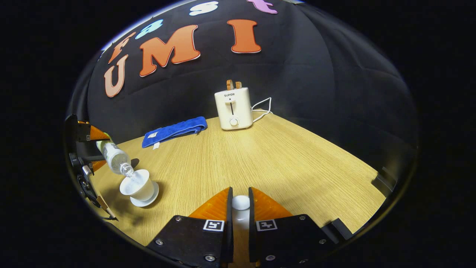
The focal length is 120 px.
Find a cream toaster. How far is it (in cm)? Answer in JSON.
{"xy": [233, 108], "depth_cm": 42.0}
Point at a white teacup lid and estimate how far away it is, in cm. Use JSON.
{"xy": [241, 204], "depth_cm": 11.0}
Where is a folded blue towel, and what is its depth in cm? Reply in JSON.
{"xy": [174, 130], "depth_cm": 50.4}
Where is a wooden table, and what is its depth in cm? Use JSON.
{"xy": [282, 163], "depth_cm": 22.9}
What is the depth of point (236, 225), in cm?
8.1
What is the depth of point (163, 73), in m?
0.463
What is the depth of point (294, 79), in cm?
59.7
